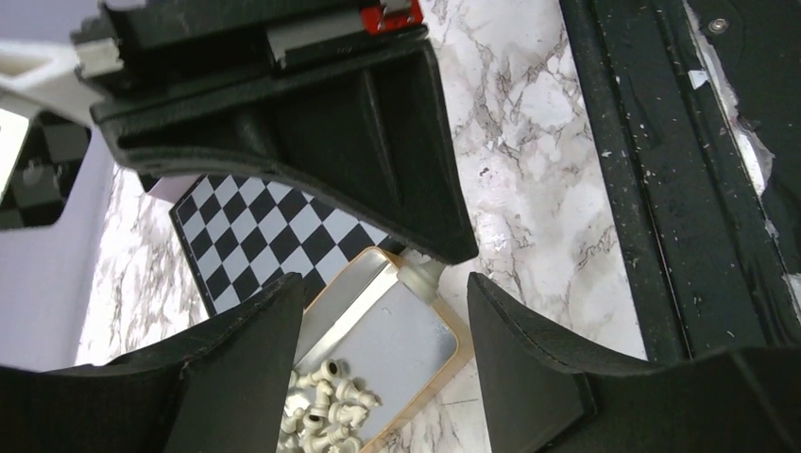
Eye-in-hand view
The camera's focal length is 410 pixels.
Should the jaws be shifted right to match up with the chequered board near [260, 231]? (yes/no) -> no
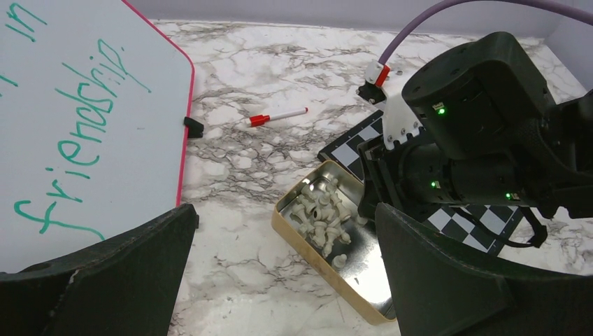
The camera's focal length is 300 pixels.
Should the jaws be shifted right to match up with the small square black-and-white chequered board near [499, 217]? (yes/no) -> yes
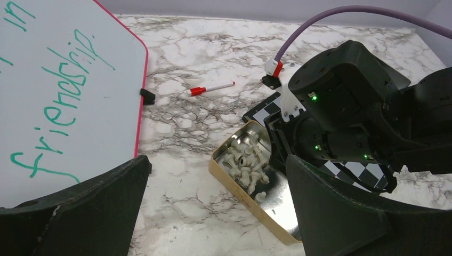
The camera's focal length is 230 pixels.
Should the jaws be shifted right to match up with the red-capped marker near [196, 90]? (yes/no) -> no
